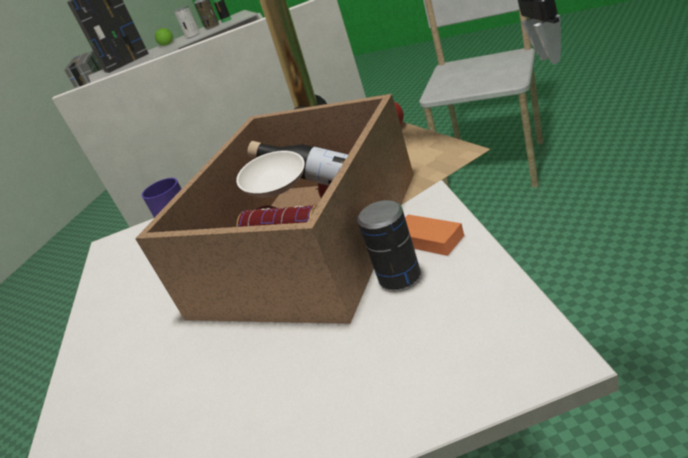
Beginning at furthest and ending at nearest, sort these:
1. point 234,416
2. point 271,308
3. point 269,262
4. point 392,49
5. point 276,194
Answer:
point 392,49 > point 276,194 > point 271,308 > point 269,262 > point 234,416

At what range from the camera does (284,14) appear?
1.07 metres

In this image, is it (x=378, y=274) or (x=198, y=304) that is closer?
(x=378, y=274)

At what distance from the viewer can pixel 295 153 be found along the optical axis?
3.265 ft

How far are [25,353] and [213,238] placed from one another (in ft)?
7.35

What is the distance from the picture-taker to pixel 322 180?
1.01 meters

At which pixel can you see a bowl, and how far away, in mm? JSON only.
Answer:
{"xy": [271, 174], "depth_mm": 1011}

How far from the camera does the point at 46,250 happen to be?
3.44 meters

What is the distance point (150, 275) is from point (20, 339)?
6.563 feet

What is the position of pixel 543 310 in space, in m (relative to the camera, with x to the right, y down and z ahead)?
(0.253, 0.104, 0.740)

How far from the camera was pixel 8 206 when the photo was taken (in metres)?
3.32

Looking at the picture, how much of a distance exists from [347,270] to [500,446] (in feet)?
3.17

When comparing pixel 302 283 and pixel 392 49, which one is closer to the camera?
pixel 302 283

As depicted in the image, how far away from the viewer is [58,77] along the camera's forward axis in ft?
12.05

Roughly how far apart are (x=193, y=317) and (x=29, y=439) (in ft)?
5.26

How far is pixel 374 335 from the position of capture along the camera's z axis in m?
0.80

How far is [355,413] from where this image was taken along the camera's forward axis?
2.281 ft

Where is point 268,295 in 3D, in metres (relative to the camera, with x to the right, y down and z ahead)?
(-0.110, 0.097, 0.848)
